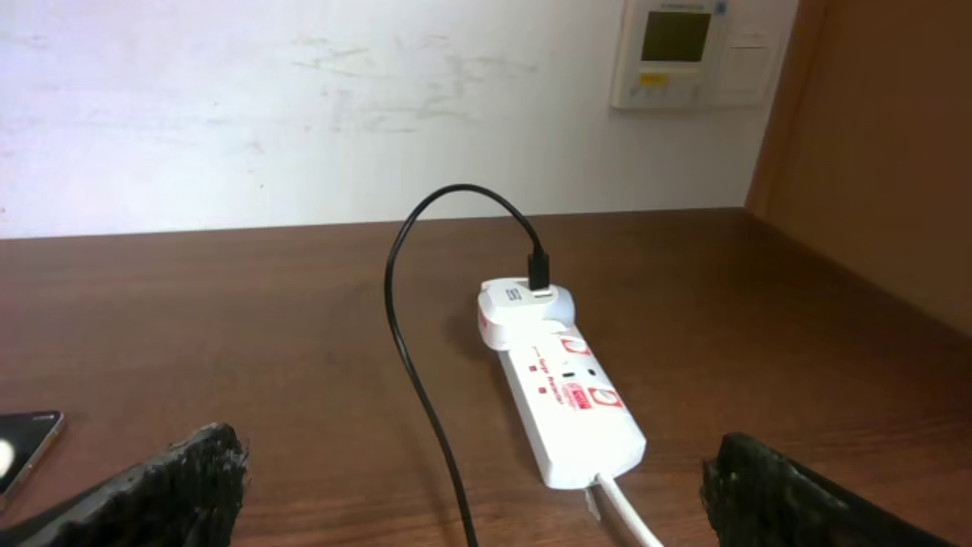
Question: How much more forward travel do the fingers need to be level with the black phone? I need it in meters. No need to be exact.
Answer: ~0.17 metres

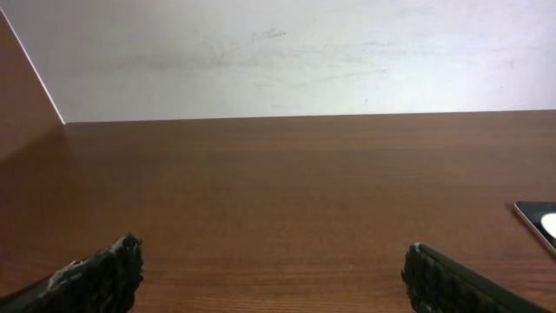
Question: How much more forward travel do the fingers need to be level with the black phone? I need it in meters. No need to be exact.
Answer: ~0.20 metres

